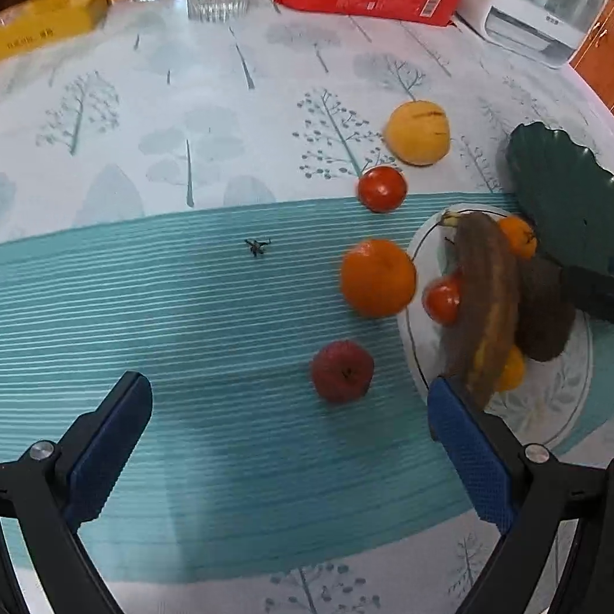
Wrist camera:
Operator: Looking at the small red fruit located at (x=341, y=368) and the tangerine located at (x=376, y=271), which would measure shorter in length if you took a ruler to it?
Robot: small red fruit
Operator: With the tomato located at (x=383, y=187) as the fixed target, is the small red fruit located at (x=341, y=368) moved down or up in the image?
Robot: up
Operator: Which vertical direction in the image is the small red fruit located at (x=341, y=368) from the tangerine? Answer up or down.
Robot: down
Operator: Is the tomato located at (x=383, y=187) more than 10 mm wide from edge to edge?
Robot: yes
